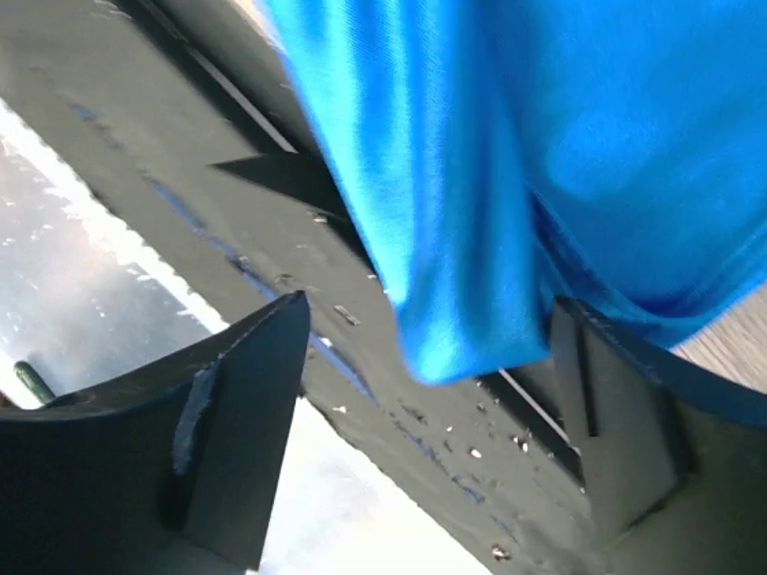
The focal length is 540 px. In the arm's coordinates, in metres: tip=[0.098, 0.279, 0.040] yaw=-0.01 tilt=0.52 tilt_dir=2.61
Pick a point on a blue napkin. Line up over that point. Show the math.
Blue napkin: at (612, 112)
Where the gripper would land: (432, 307)
Error right in the image ~ 0.033 m
Error up in the image ~ 0.051 m
Image right, in the arm's axes = (cos(yaw), sin(yaw)) = (cos(-0.01), sin(-0.01)) = (1.000, -0.010)
Image up, in the arm's axes = (-sin(yaw), cos(yaw)) = (0.010, 1.000)
Move = error right * image right + error up * image up = 0.033 * (1.000, -0.010) + 0.051 * (0.010, 1.000) = (0.034, 0.051) m
New position = tip + move = (0.098, 0.279) + (0.034, 0.051) = (0.132, 0.330) m
Distance to move = sqrt(0.034**2 + 0.051**2) = 0.061 m
Lined up already (within 0.02 m)? 0.061 >= 0.02, so no
